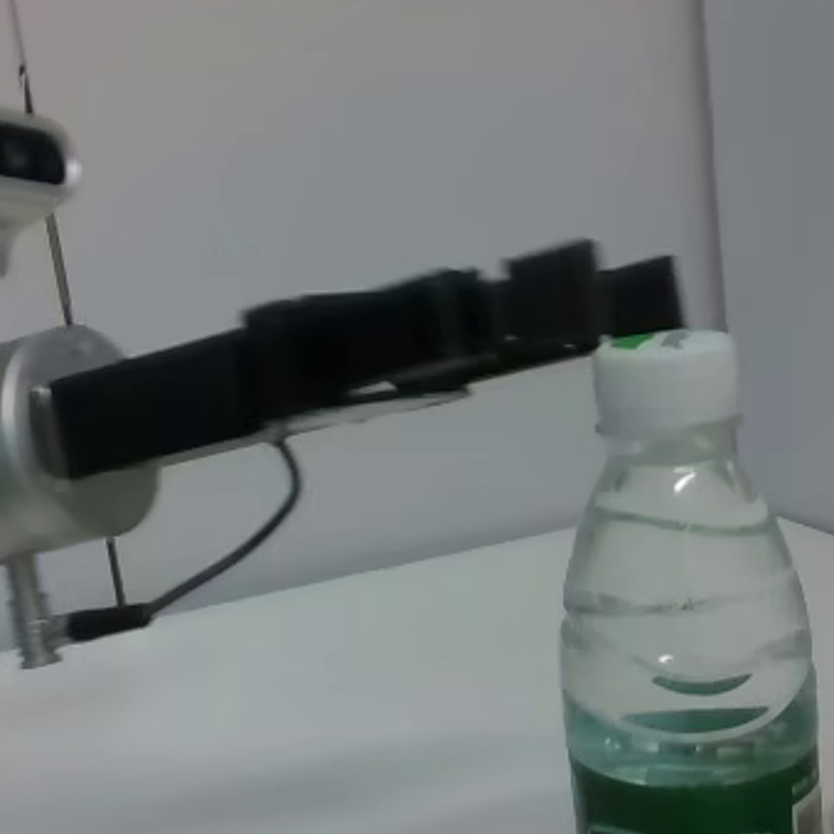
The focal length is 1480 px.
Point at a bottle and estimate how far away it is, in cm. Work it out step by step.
Position in the image: (685, 628)
Edge pixels: (567, 720), (815, 703)
Size in pixels = √((815 - 567)² + (720 - 703)²) = 249 px
Physical size ≈ 5.7 cm
Distance = focal length · physical size / size in pixels = 1480 · 5.7 / 249 = 33.9 cm
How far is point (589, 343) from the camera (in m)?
0.343
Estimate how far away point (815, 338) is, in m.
0.778
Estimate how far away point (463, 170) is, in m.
0.802
